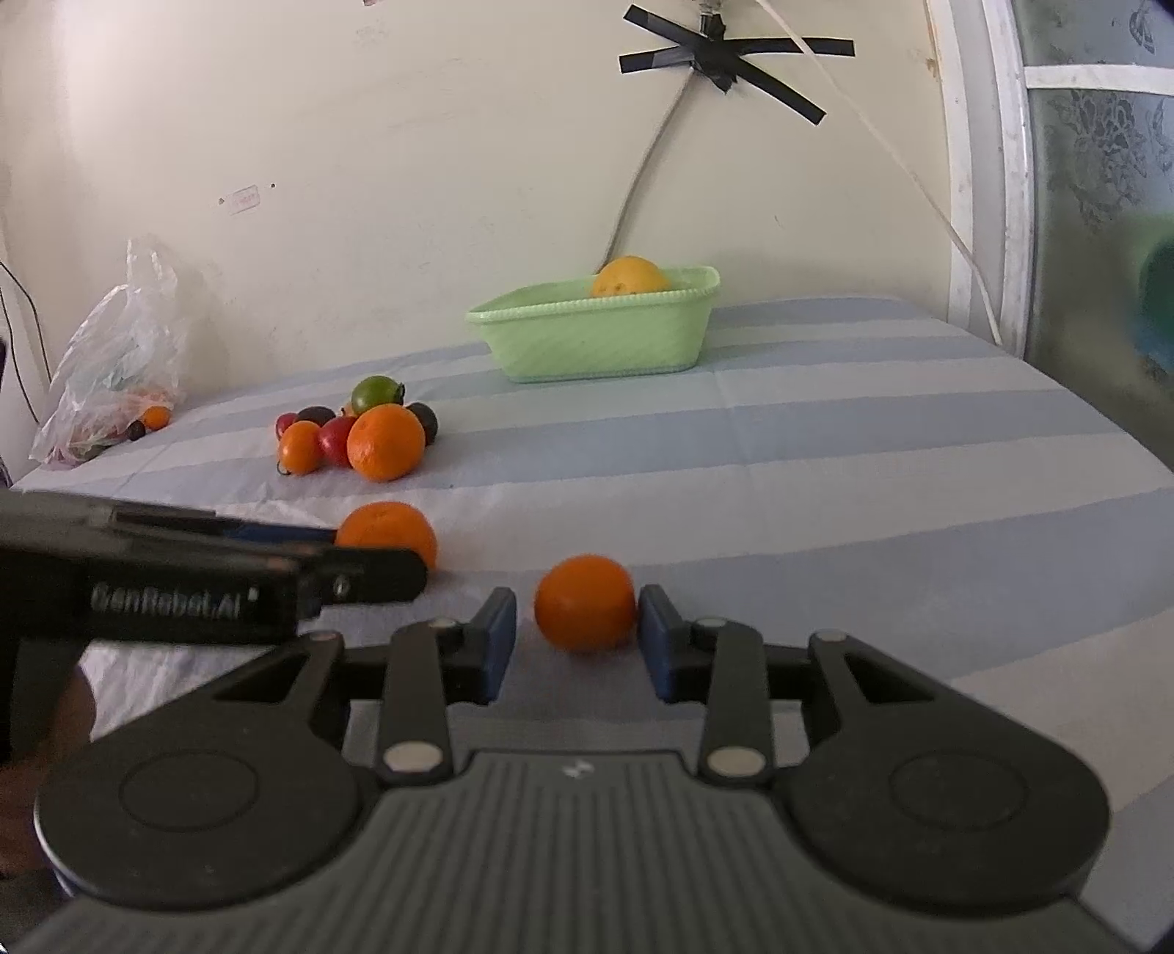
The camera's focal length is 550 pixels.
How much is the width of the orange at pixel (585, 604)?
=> 2.5 centimetres
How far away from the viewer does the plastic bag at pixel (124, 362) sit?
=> 47.5 centimetres
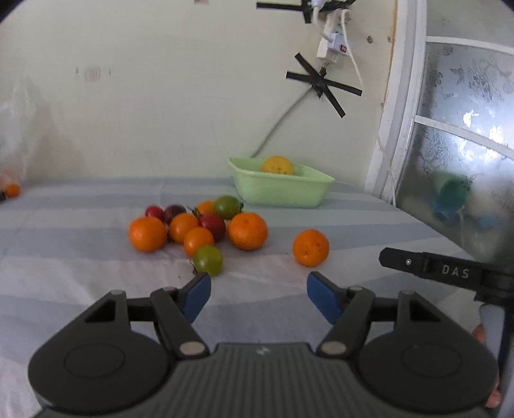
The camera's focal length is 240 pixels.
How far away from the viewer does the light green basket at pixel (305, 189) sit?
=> 37.6 centimetres
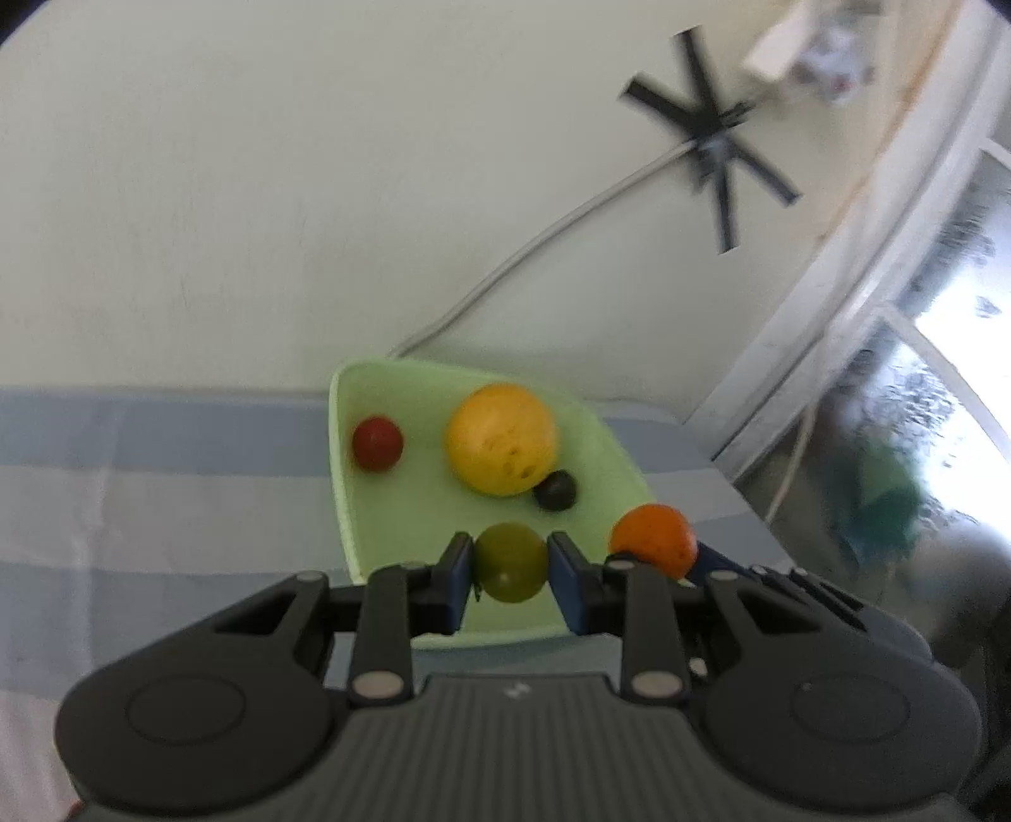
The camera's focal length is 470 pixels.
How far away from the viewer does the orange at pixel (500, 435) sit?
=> 24.7 centimetres
